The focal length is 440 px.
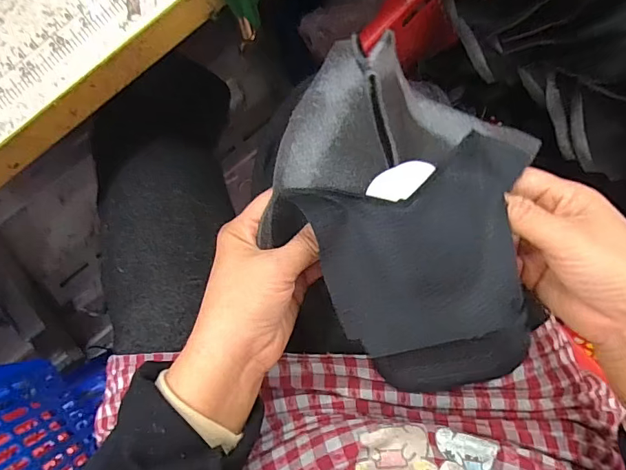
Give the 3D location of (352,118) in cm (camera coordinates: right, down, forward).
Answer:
(2.6, -7.5, 28.4)

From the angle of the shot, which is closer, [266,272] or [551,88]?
[266,272]

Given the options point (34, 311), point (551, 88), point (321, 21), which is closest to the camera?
point (551, 88)

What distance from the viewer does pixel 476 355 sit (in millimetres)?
284

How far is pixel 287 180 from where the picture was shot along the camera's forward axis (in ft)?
0.930

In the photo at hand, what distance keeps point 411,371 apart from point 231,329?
0.415 ft

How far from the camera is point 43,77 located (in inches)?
10.92

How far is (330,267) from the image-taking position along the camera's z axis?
0.885 ft

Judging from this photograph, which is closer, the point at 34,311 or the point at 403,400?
the point at 403,400

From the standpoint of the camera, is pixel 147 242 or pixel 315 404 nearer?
pixel 315 404

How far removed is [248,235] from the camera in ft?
0.933

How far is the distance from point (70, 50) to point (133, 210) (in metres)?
0.152

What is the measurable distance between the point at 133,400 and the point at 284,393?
12.9 cm

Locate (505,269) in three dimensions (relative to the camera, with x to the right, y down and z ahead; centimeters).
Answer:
(11.5, 2.1, 26.9)

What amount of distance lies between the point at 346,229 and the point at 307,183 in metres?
0.040

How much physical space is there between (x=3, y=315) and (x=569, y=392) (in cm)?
112.9

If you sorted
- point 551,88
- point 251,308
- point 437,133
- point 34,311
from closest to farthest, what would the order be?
point 251,308
point 437,133
point 551,88
point 34,311

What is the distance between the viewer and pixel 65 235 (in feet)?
3.475

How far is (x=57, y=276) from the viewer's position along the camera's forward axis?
99.8 centimetres

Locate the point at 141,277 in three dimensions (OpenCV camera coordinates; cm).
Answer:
(-15.4, 3.8, 38.6)

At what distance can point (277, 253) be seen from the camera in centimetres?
26.8

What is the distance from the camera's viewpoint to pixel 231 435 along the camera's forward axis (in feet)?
0.869

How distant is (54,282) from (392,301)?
96.6 cm
